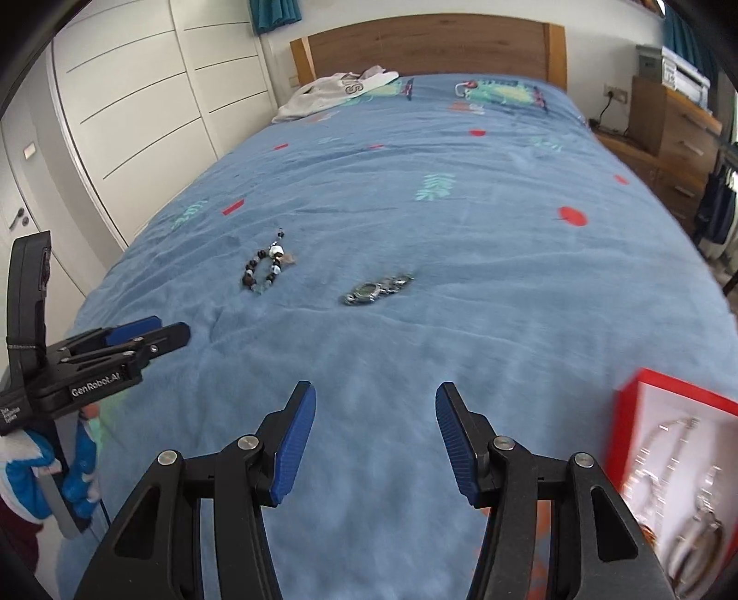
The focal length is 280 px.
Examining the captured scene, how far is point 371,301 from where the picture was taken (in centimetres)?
25.1

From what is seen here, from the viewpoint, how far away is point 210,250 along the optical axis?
0.360 meters

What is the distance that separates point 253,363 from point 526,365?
22.2 cm

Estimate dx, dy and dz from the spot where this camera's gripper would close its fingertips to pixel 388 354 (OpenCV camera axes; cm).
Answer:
(0.8, -0.6, 8.3)

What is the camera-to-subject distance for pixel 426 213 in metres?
0.328

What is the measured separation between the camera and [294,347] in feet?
0.758

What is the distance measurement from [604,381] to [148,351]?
32.7 centimetres

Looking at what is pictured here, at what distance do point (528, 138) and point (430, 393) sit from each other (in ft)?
2.227

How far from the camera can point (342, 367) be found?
212 mm

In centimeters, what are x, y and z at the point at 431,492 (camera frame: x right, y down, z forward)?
(3.4, 10.8, 14.6)

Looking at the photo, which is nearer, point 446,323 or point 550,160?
point 446,323

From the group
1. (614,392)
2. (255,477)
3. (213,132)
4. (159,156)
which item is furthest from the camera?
(213,132)

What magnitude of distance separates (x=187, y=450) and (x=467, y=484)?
0.236 metres

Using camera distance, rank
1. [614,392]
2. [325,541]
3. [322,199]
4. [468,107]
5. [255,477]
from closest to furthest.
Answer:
[255,477] < [325,541] < [614,392] < [322,199] < [468,107]

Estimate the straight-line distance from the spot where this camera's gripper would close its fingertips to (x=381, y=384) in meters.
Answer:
0.071

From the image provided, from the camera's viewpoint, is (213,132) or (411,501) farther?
(213,132)

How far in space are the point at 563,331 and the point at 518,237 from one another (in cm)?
12.7

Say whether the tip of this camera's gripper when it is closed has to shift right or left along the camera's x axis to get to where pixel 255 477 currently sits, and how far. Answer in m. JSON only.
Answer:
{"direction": "left", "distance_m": 0.034}

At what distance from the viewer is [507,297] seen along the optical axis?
23.1cm

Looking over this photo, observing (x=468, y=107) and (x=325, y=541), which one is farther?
(x=468, y=107)

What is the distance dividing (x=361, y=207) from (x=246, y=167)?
48.4 cm

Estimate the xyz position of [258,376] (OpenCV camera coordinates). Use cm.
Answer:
(-9.7, 5.2, 21.9)

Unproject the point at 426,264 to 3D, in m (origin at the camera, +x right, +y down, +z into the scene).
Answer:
(0.049, -0.049, 0.271)

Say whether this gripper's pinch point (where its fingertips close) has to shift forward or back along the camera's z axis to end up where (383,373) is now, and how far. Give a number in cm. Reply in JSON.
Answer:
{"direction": "forward", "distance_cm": 7.4}

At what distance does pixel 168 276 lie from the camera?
348 millimetres

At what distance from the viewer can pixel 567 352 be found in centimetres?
18.7

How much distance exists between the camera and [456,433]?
3.39 inches
